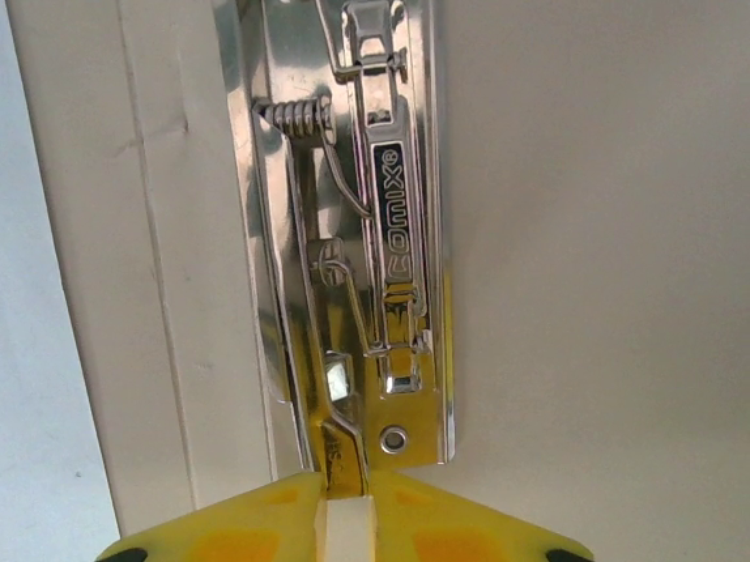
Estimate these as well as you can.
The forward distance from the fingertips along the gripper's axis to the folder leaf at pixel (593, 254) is 0.8 inches.
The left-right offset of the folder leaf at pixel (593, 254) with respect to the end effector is 1.8 inches to the right.
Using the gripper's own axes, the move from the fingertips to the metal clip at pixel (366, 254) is 0.1 inches to the right, 1.7 inches up and 0.5 inches forward.
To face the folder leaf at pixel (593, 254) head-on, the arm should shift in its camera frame up.
